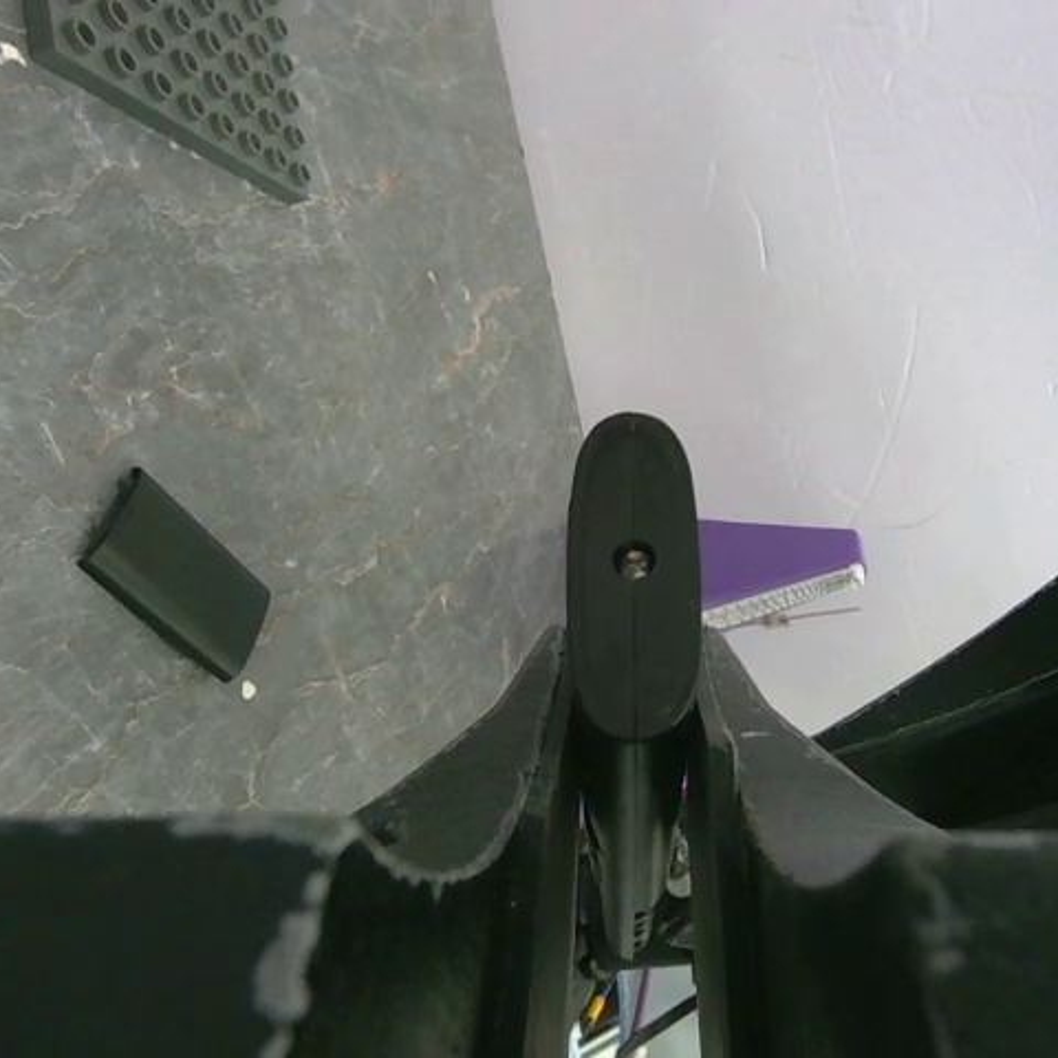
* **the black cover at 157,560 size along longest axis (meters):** 0.061
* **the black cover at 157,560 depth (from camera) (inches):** 11.2
